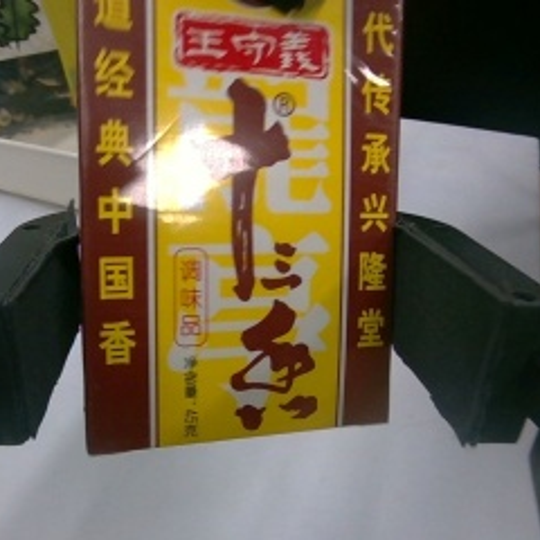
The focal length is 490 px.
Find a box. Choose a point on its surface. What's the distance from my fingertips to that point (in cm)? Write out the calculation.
Where the fingertips would meet: at (221, 249), depth ≈ 10.8 cm
Box: at (237, 93), depth ≈ 7.9 cm
Ahead = object depth − fingertip depth = 7.9 − 10.8 = -2.9 cm
Right of the fingertips ≈ 0.1 cm
Down from the fingertips ≈ -2.4 cm
Distance = √(ahead² + right² + down²) = √((-2.9)² + 0.1² + (-2.4)²) = 3.8 cm
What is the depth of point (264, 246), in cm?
8.1
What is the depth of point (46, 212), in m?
0.333
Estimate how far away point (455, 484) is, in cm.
17.6
